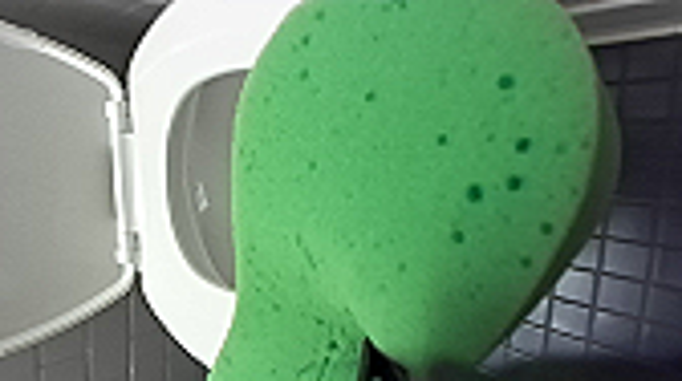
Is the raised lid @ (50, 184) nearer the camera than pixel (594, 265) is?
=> Yep
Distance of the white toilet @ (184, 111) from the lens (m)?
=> 0.417 m
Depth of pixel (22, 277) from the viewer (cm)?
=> 40.8 cm
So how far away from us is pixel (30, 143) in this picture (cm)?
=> 41.6 cm
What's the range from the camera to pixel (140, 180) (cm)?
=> 45.0 cm
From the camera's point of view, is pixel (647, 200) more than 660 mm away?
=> Nope
